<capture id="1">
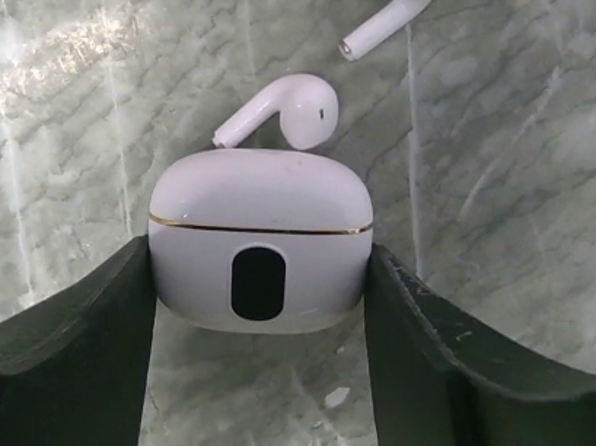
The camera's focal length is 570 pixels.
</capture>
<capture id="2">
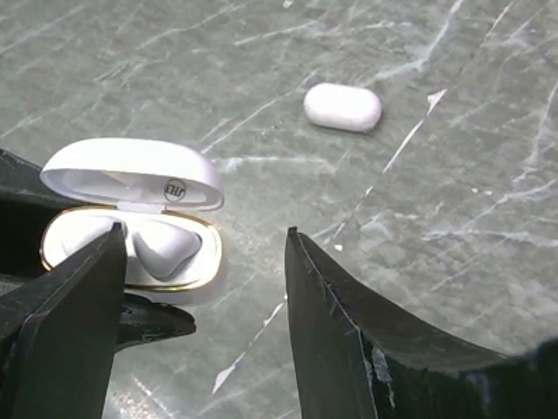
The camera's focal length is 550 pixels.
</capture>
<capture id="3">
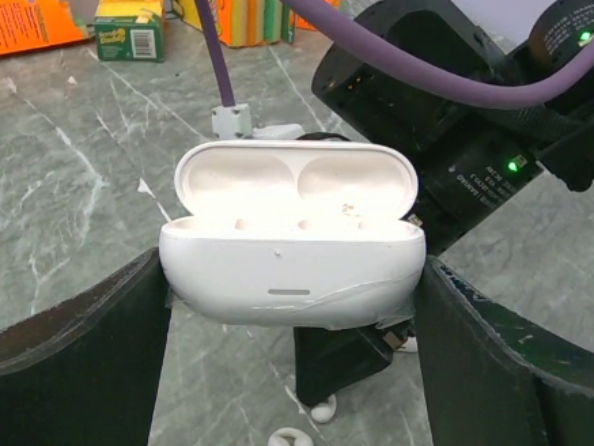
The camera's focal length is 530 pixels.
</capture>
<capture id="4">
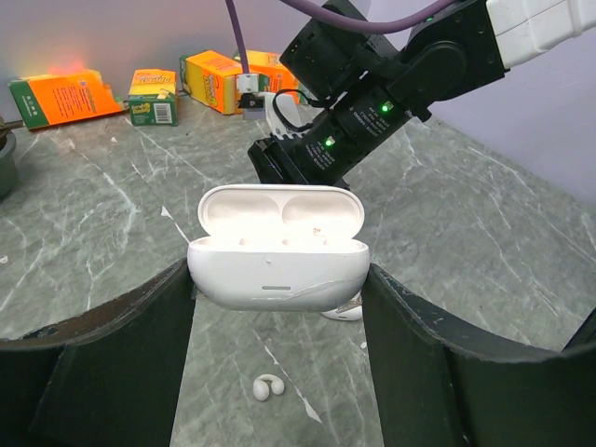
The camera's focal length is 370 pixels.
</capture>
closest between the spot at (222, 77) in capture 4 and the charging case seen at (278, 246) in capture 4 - The charging case seen at (278, 246) in capture 4
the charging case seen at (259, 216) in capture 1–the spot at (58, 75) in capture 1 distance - 6 centimetres
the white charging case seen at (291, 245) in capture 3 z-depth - 13 centimetres
